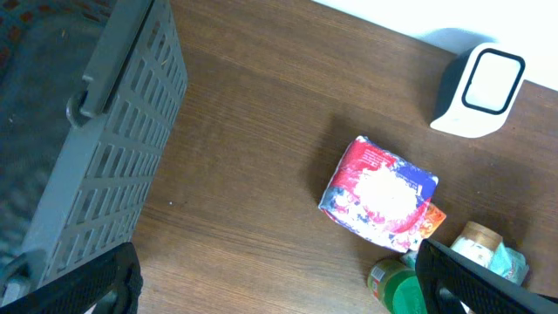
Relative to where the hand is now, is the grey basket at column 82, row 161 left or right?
left
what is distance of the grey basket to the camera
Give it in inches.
7.4 in
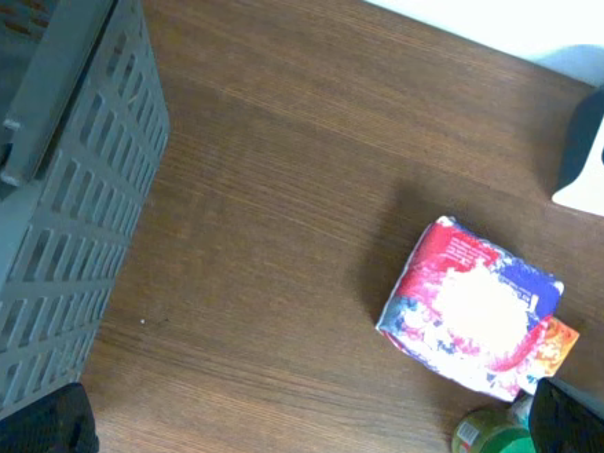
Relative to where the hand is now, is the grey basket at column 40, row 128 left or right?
left
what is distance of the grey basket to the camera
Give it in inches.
6.6 in
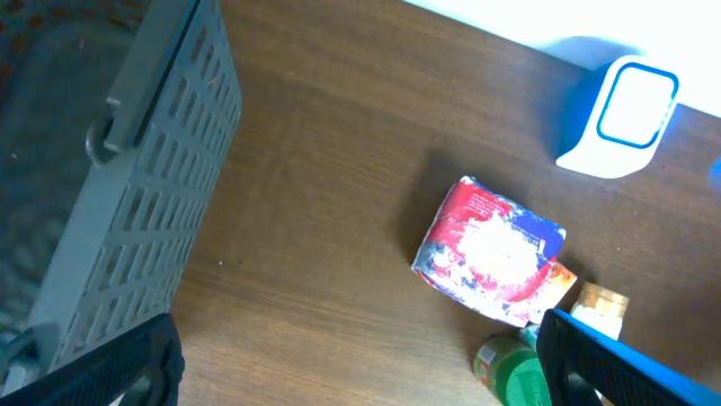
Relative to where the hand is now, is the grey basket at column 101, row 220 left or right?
left
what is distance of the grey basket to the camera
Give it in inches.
7.4 in
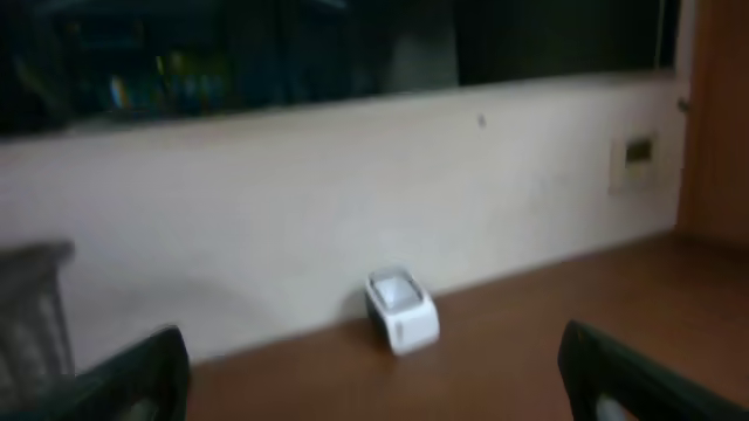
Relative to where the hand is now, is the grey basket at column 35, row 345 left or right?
left
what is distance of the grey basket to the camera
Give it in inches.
12.2 in
